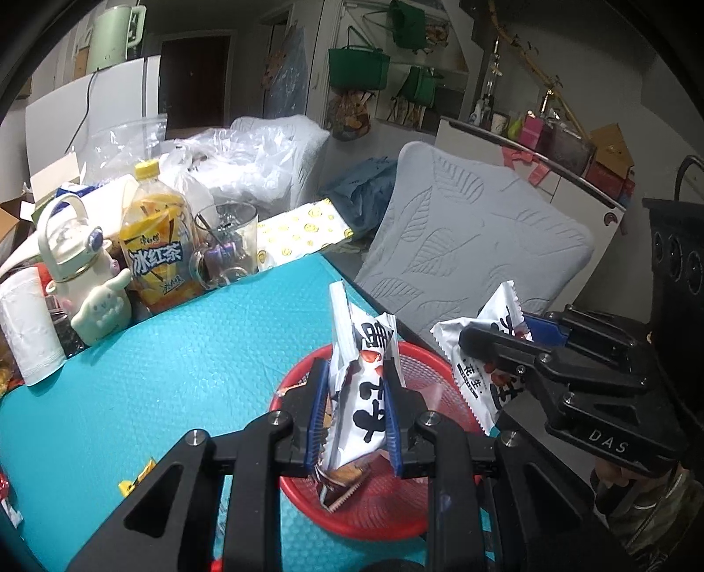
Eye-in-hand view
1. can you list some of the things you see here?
there's a red basket, some wrapped snacks, a drink bottle, a glass mug, a white paper roll, a pale flask, covered chairs and some green baskets on the wall.
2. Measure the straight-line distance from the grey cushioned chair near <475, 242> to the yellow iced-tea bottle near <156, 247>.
distance from the grey cushioned chair near <475, 242> to the yellow iced-tea bottle near <156, 247> is roughly 52.8 cm
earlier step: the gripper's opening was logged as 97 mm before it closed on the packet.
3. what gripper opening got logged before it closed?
it was logged as 97 mm.
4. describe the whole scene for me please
it's a cluttered room with a table covered in a bright blue-green mat, and bottles, bags and boxes piled along its far side. black gripper jaws are over a red basket with a white wrapped packet between them, and another gripper on the right has a similar packet. behind the table are chairs with grey leaf-patterned covers and a cabinet with boxes on top.
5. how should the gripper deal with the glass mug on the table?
go slowly and grip it gently, since glass can crack or tip over.
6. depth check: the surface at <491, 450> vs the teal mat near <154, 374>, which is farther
Between the surface at <491, 450> and the teal mat near <154, 374>, the greater distance from the camera belongs to the teal mat near <154, 374>.
